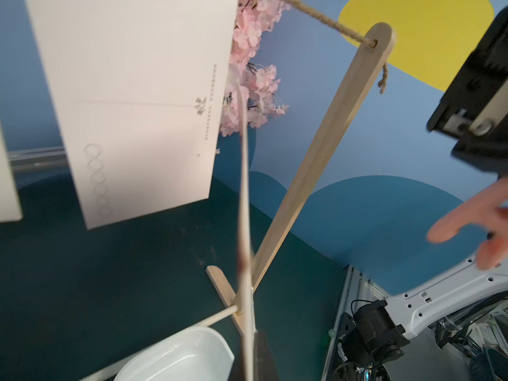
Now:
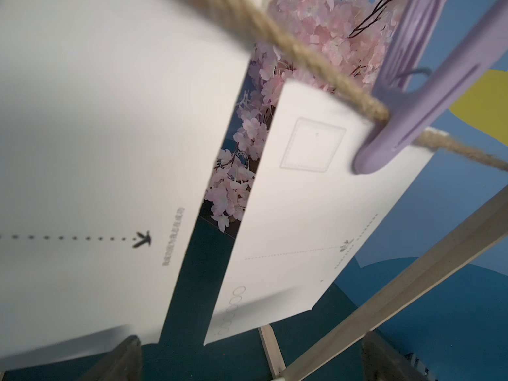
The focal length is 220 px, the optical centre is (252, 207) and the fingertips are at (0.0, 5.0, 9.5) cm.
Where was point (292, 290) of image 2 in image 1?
[168, 162]
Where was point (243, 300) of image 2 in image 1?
[107, 166]
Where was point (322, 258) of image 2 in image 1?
[181, 119]
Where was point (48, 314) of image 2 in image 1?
out of view
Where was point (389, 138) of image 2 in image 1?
out of view
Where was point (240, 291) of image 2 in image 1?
[95, 152]
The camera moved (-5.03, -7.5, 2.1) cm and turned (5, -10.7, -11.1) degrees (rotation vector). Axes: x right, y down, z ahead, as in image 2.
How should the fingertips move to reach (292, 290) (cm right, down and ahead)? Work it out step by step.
In image 1: (168, 162)
Lens distortion: small
Without the rotation = (168, 162) rotated by (-5, 10.7, 11.1) degrees = (221, 173)
Shift in y = 173 − 290 = -117 px
Pixels from centre = 173 − 207 = -34 px
Depth = (focal length × move down − pixels from centre × move ahead) ÷ shift = (220 × (-7.5) − (-34) × 2.1) ÷ (-117) = (-1650 − (-71.4)) ÷ (-117) = -1578.6 ÷ (-117) = 13.5 cm
Right of the camera ≈ 2.4 cm
Down from the camera ≈ 4.7 cm
Offset = (right, down, depth) − fingertips = (2.4, 4.7, 13.5) − (0.0, 5.0, 9.5) = (2.4, -0.3, 4.0) cm
If I closed now, would that point be between the fingertips? no
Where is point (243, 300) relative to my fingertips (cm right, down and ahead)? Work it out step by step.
In image 1: (107, 166)
Lens distortion: small
Without the rotation = (107, 166) rotated by (-5, 10.7, 11.1) degrees = (169, 168)
Shift in y = 168 − 300 = -132 px
Pixels from centre = 168 − 207 = -39 px
Depth = (focal length × move down − pixels from centre × move ahead) ÷ shift = (220 × (-7.5) − (-39) × 2.1) ÷ (-132) = (-1650 − (-81.9)) ÷ (-132) = -1568.1 ÷ (-132) = 11.9 cm
Right of the camera ≈ -0.5 cm
Down from the camera ≈ 4.7 cm
Offset = (right, down, depth) − fingertips = (-0.5, 4.7, 11.9) − (0.0, 5.0, 9.5) = (-0.5, -0.3, 2.4) cm
If I closed now, would that point be between the fingertips? no
